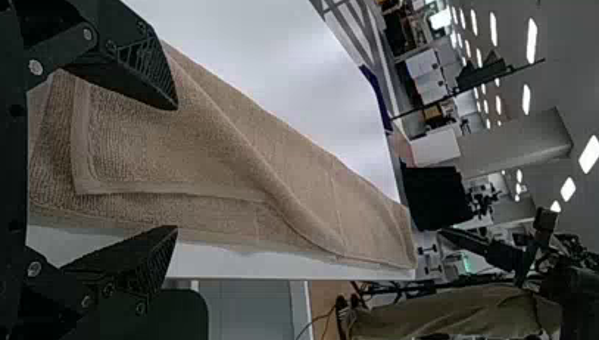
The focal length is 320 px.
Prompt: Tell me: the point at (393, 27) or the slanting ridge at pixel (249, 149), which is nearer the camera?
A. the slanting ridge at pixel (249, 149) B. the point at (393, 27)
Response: A. the slanting ridge at pixel (249, 149)

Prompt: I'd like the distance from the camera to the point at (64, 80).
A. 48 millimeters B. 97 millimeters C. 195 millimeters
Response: C. 195 millimeters

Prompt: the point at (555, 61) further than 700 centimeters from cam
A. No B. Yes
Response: A. No

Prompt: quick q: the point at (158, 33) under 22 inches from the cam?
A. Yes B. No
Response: A. Yes

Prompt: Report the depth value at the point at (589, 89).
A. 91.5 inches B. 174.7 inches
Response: B. 174.7 inches

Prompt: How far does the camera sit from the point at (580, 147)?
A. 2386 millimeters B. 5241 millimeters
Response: B. 5241 millimeters

